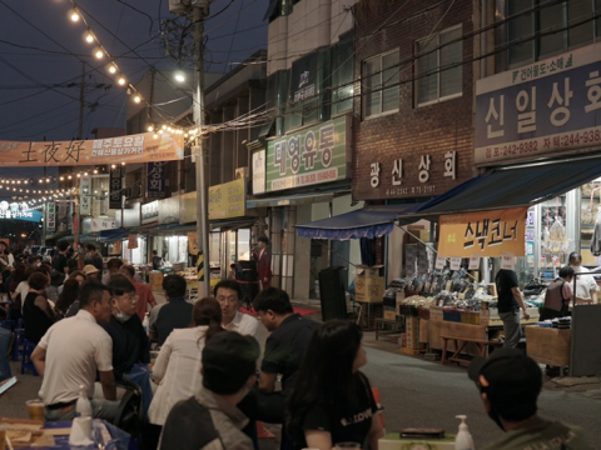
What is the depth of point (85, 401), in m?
5.832
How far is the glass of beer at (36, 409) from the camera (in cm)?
611.3
